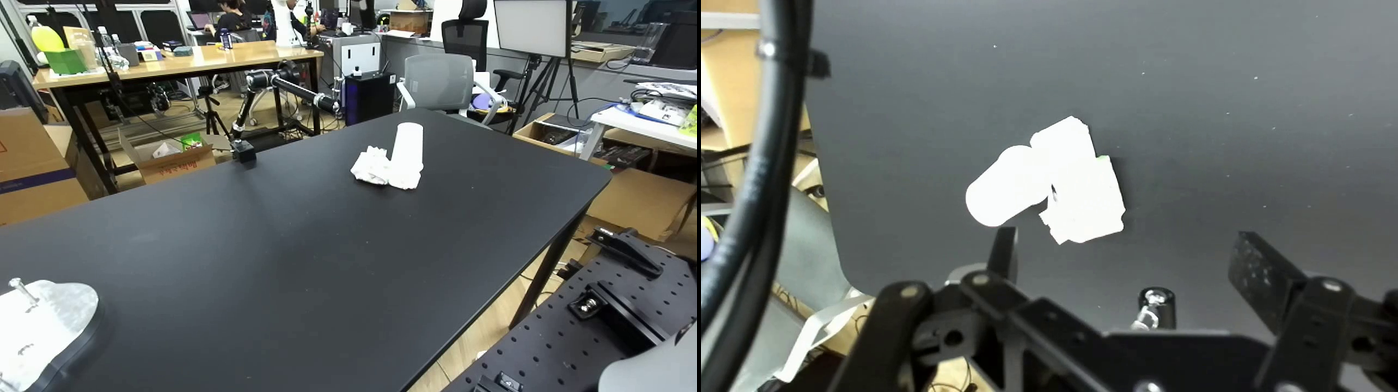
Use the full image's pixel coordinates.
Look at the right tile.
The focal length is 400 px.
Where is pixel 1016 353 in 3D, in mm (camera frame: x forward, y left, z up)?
(96, 8, -37)

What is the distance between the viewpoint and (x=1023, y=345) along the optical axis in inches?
3.56

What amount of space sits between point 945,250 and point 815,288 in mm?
1003

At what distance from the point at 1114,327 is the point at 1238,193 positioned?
285 mm

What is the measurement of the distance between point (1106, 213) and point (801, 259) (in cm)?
130.6

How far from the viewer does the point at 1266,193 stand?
0.477 m

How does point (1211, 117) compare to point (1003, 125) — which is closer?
point (1211, 117)

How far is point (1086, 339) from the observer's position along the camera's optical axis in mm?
85

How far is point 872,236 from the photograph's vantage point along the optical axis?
764 millimetres

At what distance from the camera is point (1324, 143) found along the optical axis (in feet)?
1.433

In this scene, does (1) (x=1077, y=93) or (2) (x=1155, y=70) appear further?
(1) (x=1077, y=93)

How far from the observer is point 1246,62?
17.13 inches

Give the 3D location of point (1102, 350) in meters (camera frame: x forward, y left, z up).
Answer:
(0.081, -0.010, -0.031)

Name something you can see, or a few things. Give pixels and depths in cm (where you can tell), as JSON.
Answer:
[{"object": "towel", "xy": [1085, 204], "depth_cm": 54.8}, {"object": "cup", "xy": [1006, 188], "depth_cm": 55.9}, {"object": "cable", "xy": [761, 163]}]

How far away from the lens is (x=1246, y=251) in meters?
0.149

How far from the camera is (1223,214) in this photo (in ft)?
1.656

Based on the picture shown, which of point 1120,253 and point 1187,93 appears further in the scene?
point 1120,253

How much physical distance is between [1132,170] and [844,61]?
1.586ft
